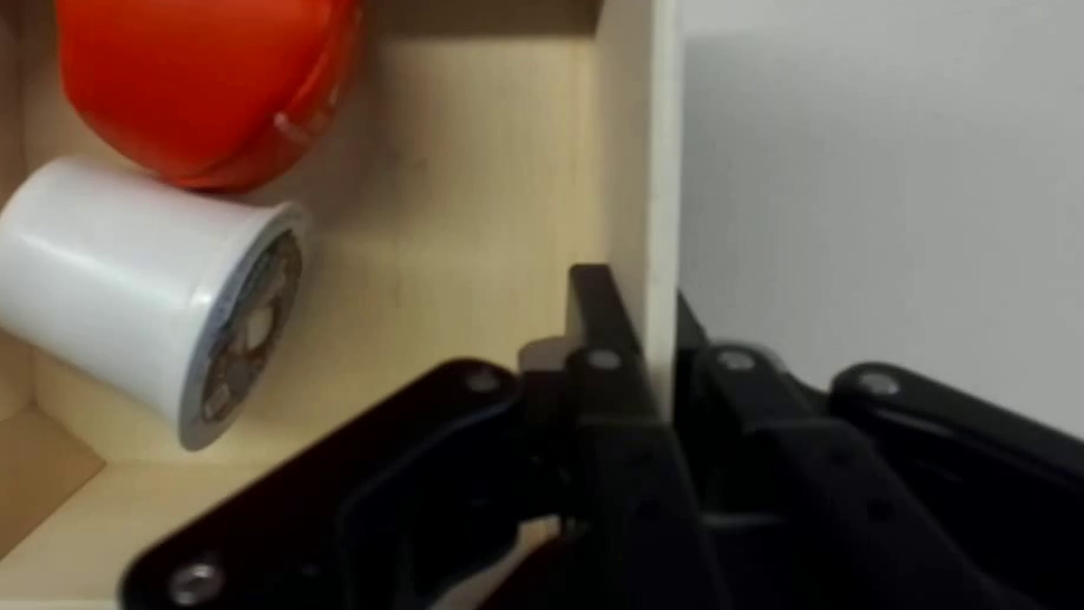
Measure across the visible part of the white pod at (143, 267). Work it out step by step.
Real size ≈ 5.7 cm
Opposite edges: (17, 191), (274, 347)
Apparent size = √((274 - 17)² + (347 - 191)²) = 301 px
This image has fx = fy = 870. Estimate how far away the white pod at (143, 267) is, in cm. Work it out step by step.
Depth = focal length · real size / apparent size = 870 · 5.7 / 301 = 16.5 cm
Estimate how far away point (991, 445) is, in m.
0.106
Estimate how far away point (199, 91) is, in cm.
14.5
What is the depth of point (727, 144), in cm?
24.2
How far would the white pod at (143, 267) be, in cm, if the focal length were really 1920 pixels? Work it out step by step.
Depth = focal length · real size / apparent size = 1920 · 5.7 / 301 = 36.4 cm
